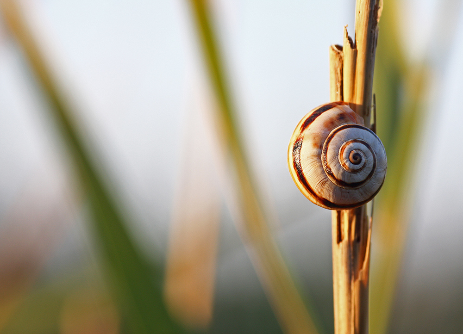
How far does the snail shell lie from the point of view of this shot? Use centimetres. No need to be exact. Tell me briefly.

The camera is 6 cm from the snail shell.

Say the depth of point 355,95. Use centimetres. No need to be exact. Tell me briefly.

6 cm or so.

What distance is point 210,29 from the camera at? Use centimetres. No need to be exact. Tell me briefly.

7 cm from the camera.

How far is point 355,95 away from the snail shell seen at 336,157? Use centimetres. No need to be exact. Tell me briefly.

Approximately 1 cm.

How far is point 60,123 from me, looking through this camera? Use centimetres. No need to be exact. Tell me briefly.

The camera is 5 cm from point 60,123.

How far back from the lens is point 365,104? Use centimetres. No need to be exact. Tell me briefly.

Maybe 6 cm.

